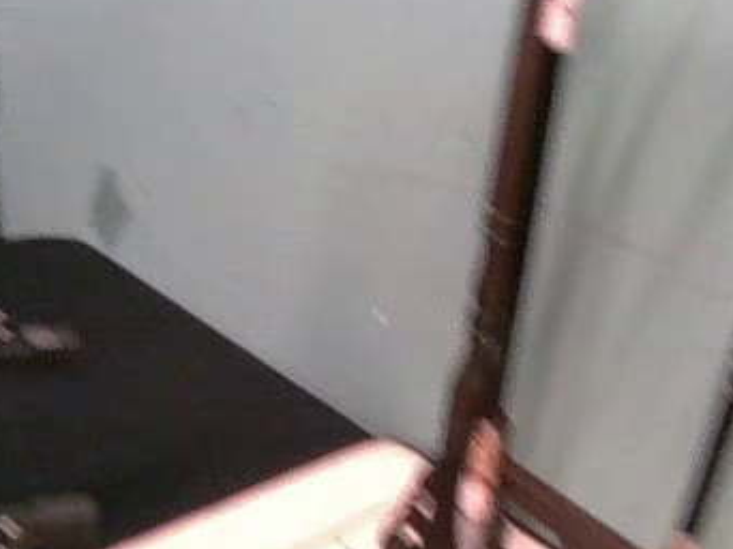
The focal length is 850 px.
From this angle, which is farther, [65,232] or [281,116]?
[65,232]

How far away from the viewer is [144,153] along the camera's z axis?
0.668 metres

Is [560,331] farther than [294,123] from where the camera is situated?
No

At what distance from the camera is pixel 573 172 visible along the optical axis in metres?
0.391

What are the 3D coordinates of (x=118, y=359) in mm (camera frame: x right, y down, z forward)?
(-166, 58, 581)

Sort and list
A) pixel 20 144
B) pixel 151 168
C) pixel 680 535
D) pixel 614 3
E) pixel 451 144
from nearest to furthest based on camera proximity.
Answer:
1. pixel 680 535
2. pixel 614 3
3. pixel 451 144
4. pixel 151 168
5. pixel 20 144

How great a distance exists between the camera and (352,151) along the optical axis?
19.69 inches

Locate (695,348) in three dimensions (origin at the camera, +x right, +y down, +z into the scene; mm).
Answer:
(146, 33, 363)

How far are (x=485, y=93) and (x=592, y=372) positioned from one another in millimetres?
148

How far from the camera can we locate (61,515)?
274mm

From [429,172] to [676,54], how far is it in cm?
15.1

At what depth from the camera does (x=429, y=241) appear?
46.9cm

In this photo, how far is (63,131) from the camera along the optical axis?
758mm

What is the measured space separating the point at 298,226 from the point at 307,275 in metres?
0.032

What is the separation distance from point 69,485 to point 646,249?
0.319 m

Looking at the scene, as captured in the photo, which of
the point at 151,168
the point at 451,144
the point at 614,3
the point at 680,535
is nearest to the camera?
the point at 680,535

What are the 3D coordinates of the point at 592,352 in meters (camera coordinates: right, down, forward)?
(0.110, 0.038, 0.403)

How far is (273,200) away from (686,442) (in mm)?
307

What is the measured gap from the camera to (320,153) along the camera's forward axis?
52.0cm

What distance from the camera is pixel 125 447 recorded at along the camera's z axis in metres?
0.487

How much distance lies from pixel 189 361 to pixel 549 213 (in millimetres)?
289

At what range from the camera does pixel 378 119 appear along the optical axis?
0.481 metres

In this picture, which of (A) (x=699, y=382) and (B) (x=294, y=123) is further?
(B) (x=294, y=123)
